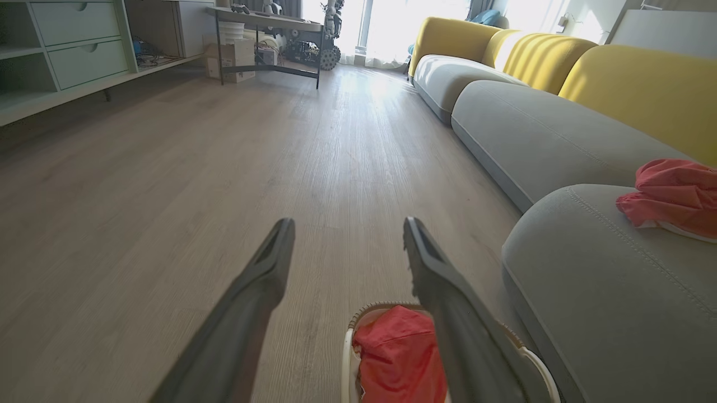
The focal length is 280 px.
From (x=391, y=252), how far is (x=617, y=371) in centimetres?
52.0

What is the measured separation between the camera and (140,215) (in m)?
0.786

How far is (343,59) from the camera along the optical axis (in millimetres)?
3836

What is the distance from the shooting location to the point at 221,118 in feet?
4.884

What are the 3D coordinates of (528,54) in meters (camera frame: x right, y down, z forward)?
(1.290, -1.046, 1.998)

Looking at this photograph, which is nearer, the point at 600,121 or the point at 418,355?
the point at 418,355

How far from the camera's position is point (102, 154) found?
3.411 ft

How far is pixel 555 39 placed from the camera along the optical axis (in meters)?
1.800

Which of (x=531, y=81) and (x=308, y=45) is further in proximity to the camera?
(x=308, y=45)

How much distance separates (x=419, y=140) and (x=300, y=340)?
133.9cm

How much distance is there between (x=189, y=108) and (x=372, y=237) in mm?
1390

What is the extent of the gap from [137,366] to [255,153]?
884mm

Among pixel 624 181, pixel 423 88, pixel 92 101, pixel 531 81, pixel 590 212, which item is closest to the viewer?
pixel 590 212

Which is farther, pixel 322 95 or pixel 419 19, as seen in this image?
pixel 419 19

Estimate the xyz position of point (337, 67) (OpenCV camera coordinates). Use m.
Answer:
(-0.233, -1.593, 3.442)

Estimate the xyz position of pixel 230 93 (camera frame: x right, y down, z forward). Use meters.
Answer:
(-0.874, -0.702, 1.898)

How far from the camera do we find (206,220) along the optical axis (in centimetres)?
80.8

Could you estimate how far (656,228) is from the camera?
0.417 metres

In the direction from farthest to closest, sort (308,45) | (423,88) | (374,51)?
(374,51), (308,45), (423,88)

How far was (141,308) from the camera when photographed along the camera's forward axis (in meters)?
0.563

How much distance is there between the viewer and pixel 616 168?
0.724m

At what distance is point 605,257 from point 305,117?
5.138 feet

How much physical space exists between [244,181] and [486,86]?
4.398 feet
